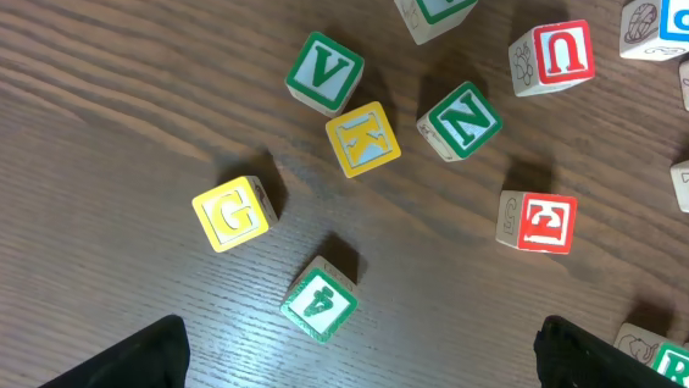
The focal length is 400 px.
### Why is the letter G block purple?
The block with the G isn't purple; its G face is yellow and white.

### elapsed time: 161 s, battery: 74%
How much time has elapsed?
161 s

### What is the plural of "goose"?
Geese

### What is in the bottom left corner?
It's a black gripper finger.

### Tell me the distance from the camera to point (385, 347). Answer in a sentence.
That's 233mm.

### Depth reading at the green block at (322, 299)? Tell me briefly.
About 201mm.

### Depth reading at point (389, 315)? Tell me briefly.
Depth: 232mm.

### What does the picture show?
Colorful letter and number blocks are scattered on a dark wood-grain surface, with two black gripper fingertips at the lower edges.

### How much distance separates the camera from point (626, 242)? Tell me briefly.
Somewhere near 232mm.

